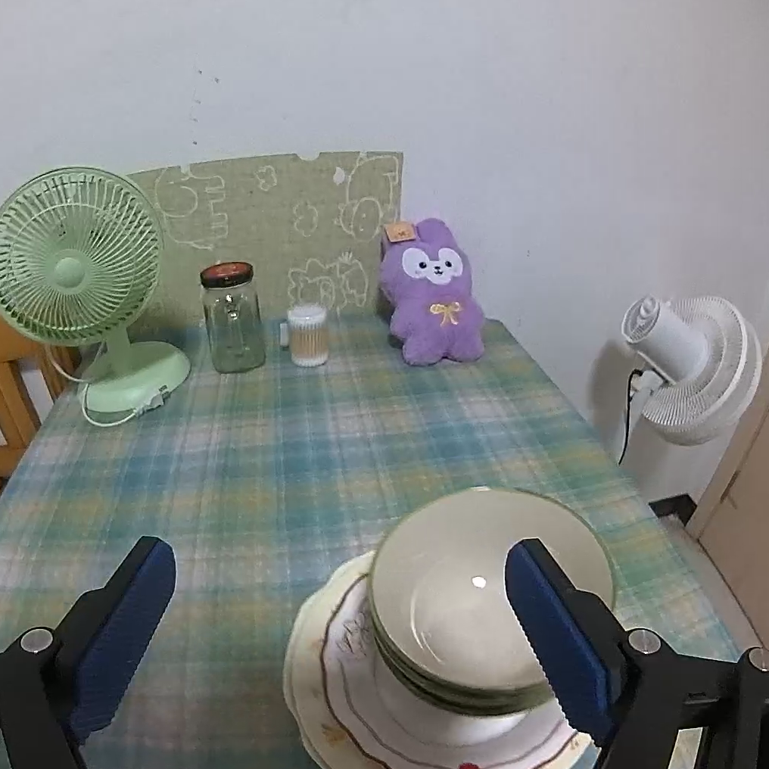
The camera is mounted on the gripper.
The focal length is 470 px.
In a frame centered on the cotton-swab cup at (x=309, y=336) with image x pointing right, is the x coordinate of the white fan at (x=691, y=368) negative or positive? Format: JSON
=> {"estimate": "positive"}
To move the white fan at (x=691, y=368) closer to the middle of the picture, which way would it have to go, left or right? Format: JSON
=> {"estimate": "left"}
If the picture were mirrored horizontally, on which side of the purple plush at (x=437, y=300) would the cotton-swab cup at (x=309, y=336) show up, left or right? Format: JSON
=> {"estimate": "right"}
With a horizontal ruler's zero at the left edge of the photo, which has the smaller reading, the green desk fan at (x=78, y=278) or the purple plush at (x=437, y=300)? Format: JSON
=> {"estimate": "the green desk fan"}
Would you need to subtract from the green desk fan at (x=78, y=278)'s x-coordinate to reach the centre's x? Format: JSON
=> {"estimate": "no"}
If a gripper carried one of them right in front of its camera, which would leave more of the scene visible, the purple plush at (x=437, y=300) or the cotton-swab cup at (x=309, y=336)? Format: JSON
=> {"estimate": "the cotton-swab cup"}
